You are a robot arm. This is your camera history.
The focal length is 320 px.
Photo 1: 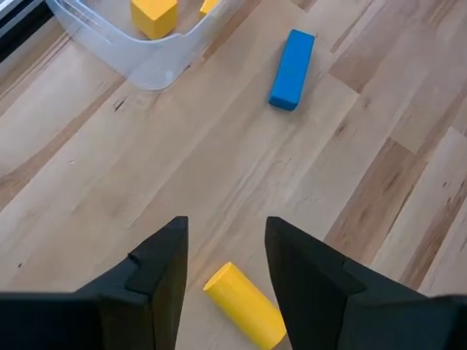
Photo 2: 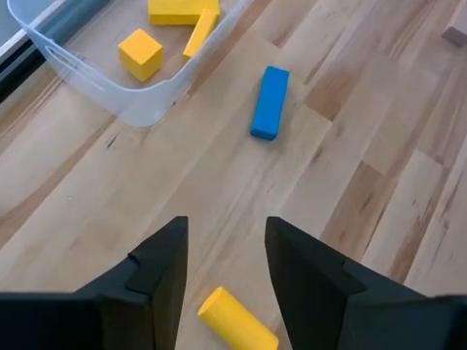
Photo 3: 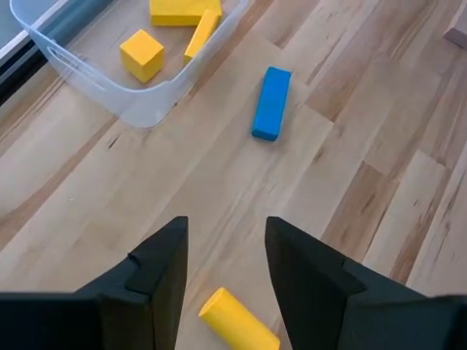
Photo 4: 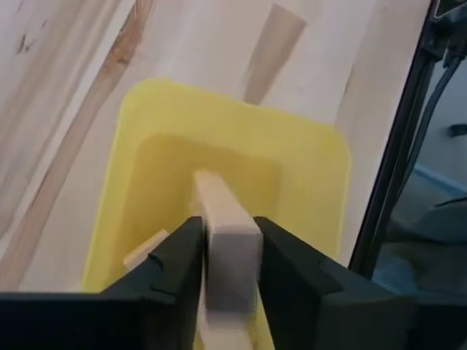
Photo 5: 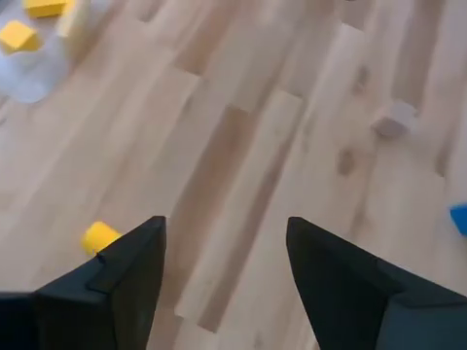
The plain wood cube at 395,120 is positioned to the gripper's right.
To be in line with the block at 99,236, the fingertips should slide 0.10 metres left.
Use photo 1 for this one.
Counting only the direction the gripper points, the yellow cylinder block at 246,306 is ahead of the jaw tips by 0.08 metres.
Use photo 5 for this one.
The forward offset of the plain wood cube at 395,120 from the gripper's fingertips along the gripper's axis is 0.25 metres.
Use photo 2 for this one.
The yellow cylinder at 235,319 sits 0.16 metres from the gripper's fingertips.
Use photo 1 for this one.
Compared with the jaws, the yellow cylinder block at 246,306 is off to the right.
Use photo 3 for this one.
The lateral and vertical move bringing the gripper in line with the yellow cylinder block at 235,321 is 0.01 metres right and 0.13 metres down.
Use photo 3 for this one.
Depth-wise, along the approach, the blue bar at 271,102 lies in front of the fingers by 0.22 metres.
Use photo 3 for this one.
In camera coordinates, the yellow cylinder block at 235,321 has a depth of 0.24 metres.
